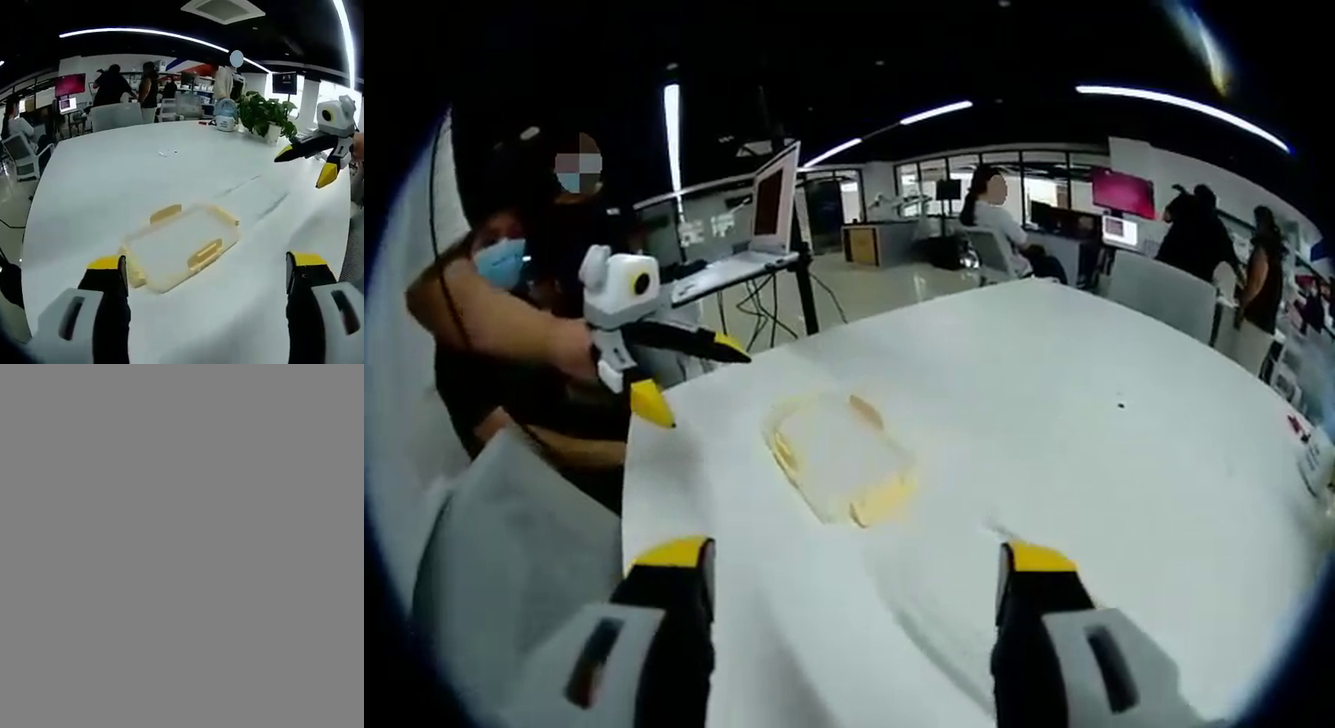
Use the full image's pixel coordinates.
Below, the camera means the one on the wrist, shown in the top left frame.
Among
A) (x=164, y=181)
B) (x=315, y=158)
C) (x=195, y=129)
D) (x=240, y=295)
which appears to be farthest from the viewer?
(x=195, y=129)

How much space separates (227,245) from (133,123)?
1.19m

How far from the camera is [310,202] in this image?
321 mm

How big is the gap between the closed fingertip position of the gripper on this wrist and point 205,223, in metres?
0.16

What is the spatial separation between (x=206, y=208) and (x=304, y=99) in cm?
594.3

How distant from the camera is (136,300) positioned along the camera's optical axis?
15.5 cm

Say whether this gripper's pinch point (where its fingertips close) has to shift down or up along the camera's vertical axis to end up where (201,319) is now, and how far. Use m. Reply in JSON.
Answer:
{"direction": "down", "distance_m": 0.110}

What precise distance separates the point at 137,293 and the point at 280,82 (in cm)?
266.2

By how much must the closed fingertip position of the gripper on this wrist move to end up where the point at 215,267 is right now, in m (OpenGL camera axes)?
(0.026, -0.071, -0.077)

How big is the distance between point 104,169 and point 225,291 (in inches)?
17.62

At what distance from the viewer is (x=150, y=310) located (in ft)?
0.48

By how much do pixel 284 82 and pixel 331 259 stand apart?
2.43m

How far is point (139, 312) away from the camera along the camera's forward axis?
0.14m

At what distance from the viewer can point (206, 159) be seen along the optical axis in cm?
52.8

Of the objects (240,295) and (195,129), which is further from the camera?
(195,129)

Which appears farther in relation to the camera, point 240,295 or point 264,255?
point 264,255

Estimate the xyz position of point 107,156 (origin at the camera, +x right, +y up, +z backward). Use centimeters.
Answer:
(-27.8, 9.1, -54.3)

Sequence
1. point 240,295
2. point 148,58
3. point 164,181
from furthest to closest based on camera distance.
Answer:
point 148,58 → point 164,181 → point 240,295

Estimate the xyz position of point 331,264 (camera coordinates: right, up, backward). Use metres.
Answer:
(0.258, -0.152, -0.161)

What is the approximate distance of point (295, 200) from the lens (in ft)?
1.09

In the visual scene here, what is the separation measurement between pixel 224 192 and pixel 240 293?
9.28 inches

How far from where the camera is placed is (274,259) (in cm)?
20.1

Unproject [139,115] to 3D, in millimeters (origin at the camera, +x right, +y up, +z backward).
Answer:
(-361, 529, -1193)

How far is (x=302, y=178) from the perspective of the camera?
441mm

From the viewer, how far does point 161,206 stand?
0.32m

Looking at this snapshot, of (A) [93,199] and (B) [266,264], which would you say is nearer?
(B) [266,264]

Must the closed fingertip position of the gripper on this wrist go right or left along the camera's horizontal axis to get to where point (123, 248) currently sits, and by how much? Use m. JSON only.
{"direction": "left", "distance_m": 0.103}
